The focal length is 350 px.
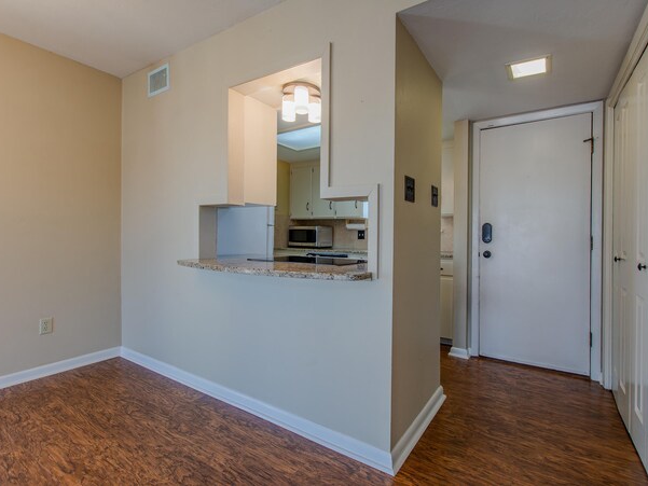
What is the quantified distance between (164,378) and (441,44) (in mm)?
2859

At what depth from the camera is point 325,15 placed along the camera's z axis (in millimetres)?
1853

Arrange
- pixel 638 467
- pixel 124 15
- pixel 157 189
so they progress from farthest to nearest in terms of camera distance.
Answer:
pixel 157 189, pixel 124 15, pixel 638 467

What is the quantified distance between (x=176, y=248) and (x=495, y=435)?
7.79ft

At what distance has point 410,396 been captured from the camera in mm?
1867

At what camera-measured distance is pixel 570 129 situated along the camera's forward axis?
2694 mm

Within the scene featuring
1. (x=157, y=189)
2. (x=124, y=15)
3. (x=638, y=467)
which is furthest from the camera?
(x=157, y=189)

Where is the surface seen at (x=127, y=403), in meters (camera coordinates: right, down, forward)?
(-1.24, 1.01, 2.26)

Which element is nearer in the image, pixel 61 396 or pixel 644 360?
pixel 644 360

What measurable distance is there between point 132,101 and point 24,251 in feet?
4.68

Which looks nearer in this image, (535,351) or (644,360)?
(644,360)

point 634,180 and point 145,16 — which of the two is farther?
point 145,16

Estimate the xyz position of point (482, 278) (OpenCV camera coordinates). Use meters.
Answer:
(1.41, 0.32, 3.11)

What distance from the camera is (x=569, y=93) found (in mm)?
2461

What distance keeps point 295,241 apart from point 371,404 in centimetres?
345

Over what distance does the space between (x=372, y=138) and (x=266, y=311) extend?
1.15 meters

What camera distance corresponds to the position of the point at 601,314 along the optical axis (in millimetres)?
2590

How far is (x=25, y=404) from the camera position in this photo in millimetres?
2248

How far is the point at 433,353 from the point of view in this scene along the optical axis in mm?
2240

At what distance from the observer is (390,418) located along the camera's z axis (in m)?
1.65

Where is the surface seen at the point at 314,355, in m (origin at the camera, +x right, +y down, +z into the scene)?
(-0.05, 0.60, 1.90)

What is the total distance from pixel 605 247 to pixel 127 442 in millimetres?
3275

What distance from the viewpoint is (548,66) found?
82.4 inches
